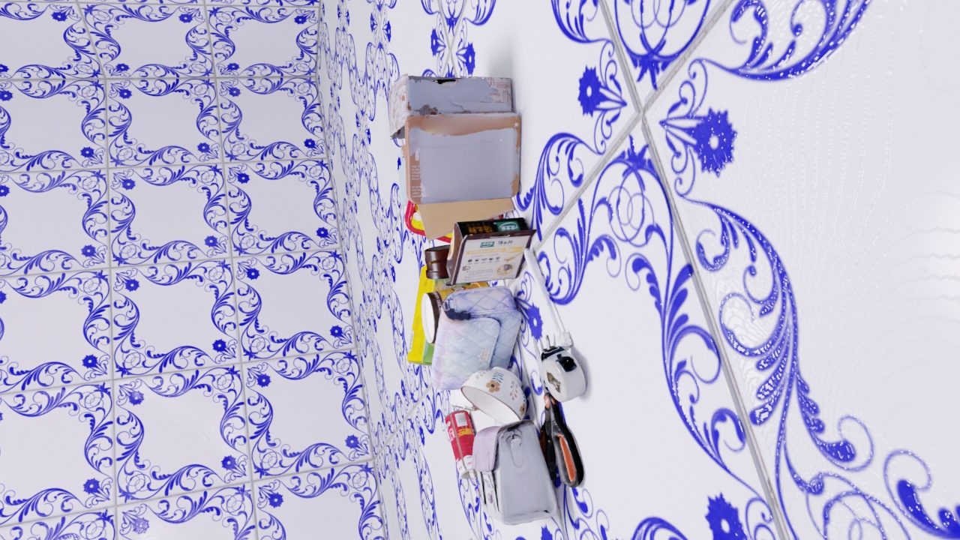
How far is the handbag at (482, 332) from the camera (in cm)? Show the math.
Edge pixels: (459, 290), (459, 388)
Actual size ≈ 16.3 cm
Apparent size = 388 - 290 = 98 px
Focal length ≈ 690 px
Depth = focal length × actual size / apparent size = 690 × 16.3 / 98 = 114.8 cm
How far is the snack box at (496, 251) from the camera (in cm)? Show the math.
Edge pixels: (452, 243), (531, 243)
Actual size ≈ 12.1 cm
Apparent size = 531 - 452 = 79 px
Depth = focal length × actual size / apparent size = 690 × 12.1 / 79 = 105.7 cm
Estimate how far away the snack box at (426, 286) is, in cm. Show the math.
Edge pixels: (444, 279), (408, 362)
Actual size ≈ 18.2 cm
Apparent size = √((444 - 408)² + (362 - 279)²) = 90 px
Depth = focal length × actual size / apparent size = 690 × 18.2 / 90 = 139.5 cm
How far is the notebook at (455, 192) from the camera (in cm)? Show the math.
Edge pixels: (405, 185), (519, 185)
Actual size ≈ 19.2 cm
Apparent size = 519 - 405 = 114 px
Depth = focal length × actual size / apparent size = 690 × 19.2 / 114 = 116.2 cm
